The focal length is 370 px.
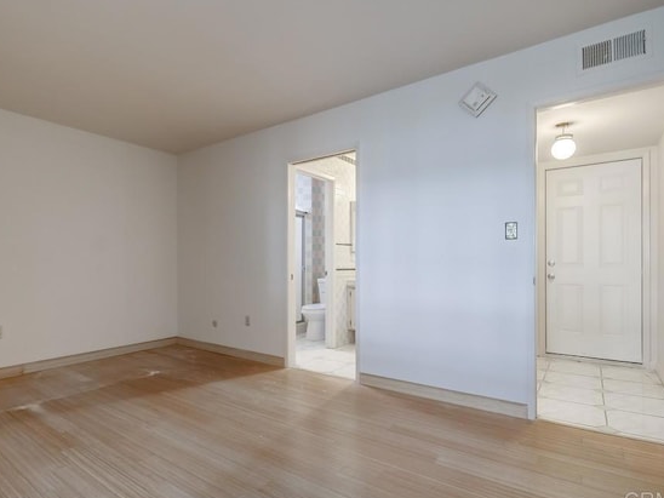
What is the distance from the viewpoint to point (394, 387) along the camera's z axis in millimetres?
3191

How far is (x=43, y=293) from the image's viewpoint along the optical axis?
12.1ft

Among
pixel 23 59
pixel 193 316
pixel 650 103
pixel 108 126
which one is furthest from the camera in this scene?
pixel 193 316

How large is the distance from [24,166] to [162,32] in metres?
2.43

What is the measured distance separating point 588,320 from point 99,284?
18.5ft

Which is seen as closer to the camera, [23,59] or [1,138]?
[23,59]

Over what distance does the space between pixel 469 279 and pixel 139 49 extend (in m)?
2.87

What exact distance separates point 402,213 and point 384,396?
1.51 metres

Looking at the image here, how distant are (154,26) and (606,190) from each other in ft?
15.7

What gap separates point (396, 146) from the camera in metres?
3.24

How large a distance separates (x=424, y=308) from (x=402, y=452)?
1.21m

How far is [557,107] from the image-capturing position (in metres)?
2.63

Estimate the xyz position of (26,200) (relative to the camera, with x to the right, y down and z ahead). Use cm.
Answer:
(-307, -49, 360)

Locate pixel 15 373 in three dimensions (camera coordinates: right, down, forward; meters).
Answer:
(-3.06, 1.20, 3.45)

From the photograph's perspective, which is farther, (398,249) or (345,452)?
(398,249)

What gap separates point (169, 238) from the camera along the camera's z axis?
4.95 metres

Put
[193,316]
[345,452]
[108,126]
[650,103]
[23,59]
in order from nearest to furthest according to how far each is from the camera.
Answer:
[345,452]
[23,59]
[650,103]
[108,126]
[193,316]

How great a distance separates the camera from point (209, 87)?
310 cm

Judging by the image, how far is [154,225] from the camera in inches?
188

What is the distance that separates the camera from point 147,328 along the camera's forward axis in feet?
15.2

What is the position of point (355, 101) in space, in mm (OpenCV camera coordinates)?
(210, -1357, 3465)

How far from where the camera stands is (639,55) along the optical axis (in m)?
2.34

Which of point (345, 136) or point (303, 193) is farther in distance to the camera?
point (303, 193)
